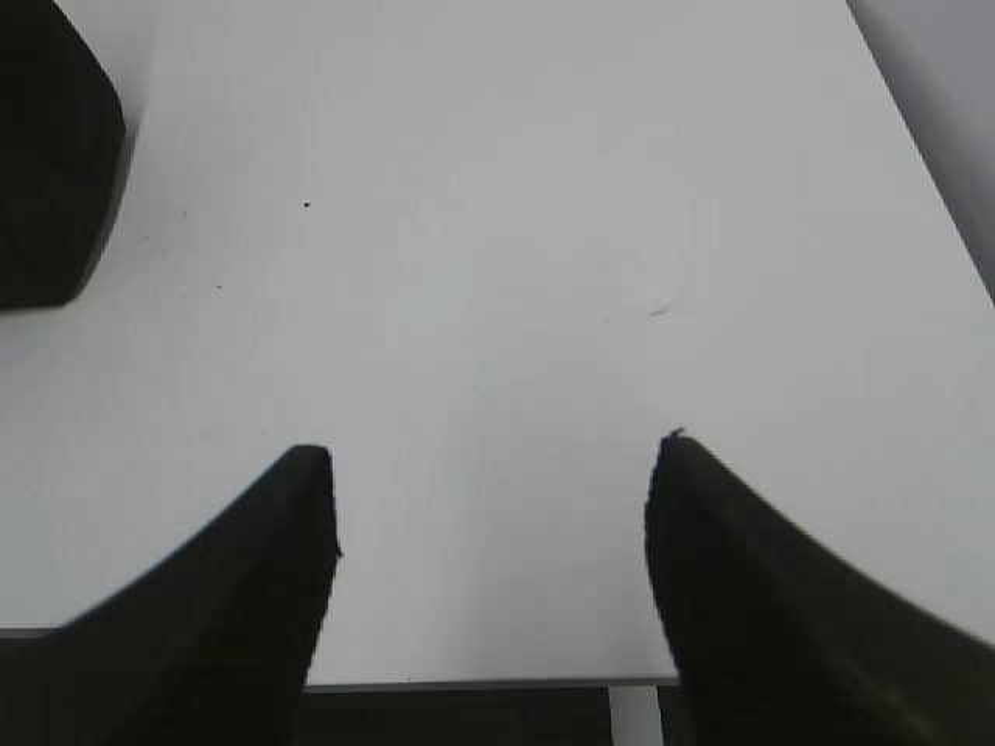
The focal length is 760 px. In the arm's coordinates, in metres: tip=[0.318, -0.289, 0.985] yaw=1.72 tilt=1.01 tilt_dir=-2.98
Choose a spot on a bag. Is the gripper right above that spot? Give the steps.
Bag: at (47, 156)
Going straight down, the gripper lands at: (501, 717)
Offset right in the image ~ -0.228 m
Offset up in the image ~ 0.261 m
Image right, in the arm's axes = (cos(yaw), sin(yaw)) = (cos(1.72), sin(1.72)) = (-0.149, 0.989)
Image up, in the arm's axes = (-sin(yaw), cos(yaw)) = (-0.989, -0.149)
Move = offset right * image right + offset up * image up = -0.228 * (-0.149, 0.989) + 0.261 * (-0.989, -0.149) = (-0.224, -0.264) m
Goal = tip + move = (0.318, -0.289) + (-0.224, -0.264) = (0.094, -0.553) m
Length of the move = sqrt((-0.224)**2 + (-0.264)**2) = 0.346 m
Lined up (within 0.02 m)? 0.346 >= 0.02, so no
